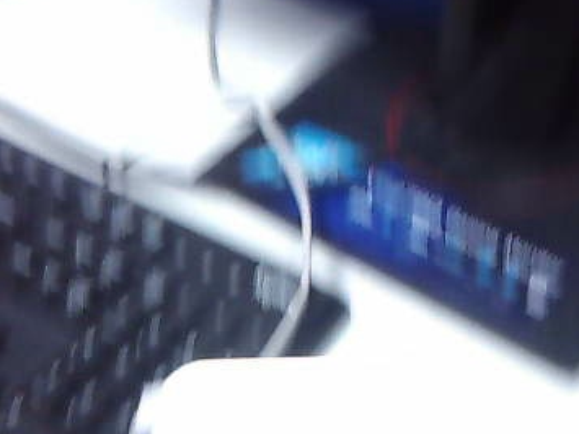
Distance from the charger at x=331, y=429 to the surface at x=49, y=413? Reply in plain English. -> roughly 9.3 inches
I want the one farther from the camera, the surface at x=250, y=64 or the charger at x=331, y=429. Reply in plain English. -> The surface at x=250, y=64 lies farther out.
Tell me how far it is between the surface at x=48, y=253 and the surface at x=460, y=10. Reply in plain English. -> About 9.0 inches.
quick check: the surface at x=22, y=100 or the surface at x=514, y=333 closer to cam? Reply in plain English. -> Closer: the surface at x=514, y=333
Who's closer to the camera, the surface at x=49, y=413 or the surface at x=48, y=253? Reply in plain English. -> The closer one is the surface at x=49, y=413.
